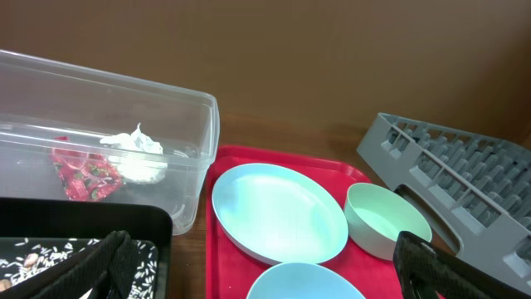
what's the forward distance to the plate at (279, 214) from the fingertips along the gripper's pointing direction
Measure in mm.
221 millimetres
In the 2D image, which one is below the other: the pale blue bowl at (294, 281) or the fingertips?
the pale blue bowl at (294, 281)
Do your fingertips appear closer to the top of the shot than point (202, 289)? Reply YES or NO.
YES
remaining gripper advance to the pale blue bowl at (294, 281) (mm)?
102 millimetres
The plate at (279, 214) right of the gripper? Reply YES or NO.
YES
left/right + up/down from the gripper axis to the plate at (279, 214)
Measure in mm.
18 millimetres to the right, 169 millimetres down
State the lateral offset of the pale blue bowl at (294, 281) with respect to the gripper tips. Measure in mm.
27 millimetres to the right
